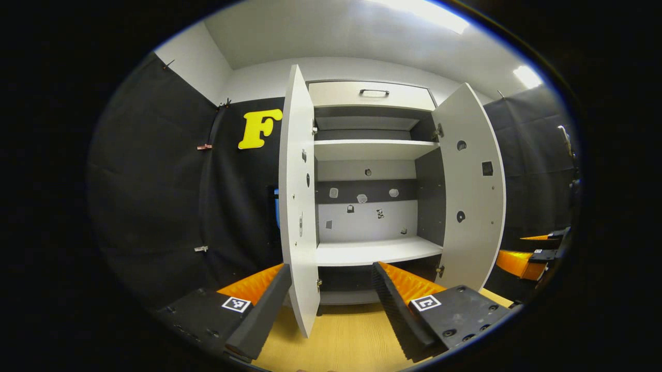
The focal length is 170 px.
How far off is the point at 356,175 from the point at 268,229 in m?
0.506

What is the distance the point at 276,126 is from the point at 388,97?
58.4cm

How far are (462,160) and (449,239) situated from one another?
28.1 cm

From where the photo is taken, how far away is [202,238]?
0.678 meters

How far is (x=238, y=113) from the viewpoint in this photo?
2.625ft

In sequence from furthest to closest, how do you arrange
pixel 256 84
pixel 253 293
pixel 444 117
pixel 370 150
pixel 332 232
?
pixel 256 84
pixel 332 232
pixel 370 150
pixel 444 117
pixel 253 293

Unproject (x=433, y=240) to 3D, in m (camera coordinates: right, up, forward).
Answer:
(0.407, -0.235, 0.532)

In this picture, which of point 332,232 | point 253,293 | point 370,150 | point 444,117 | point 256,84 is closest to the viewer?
point 253,293

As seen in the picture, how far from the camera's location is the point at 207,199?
693 millimetres

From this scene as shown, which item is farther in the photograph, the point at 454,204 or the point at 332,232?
the point at 332,232

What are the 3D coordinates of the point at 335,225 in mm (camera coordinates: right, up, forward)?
(24, -185, 712)

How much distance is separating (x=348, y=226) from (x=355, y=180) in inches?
9.28

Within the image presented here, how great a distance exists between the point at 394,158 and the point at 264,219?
2.257 feet

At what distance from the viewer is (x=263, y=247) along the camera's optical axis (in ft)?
2.361

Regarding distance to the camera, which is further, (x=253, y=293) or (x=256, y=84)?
(x=256, y=84)

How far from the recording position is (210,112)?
73.4 cm

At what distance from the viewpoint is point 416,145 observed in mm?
505

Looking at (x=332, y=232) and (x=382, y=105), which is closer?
(x=382, y=105)

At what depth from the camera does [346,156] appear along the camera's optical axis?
0.661m

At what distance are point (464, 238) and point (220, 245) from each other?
1.051 meters

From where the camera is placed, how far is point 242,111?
0.804 meters

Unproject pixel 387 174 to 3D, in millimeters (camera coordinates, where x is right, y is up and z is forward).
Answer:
(266, 70, 736)

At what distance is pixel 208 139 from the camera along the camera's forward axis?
2.384 ft
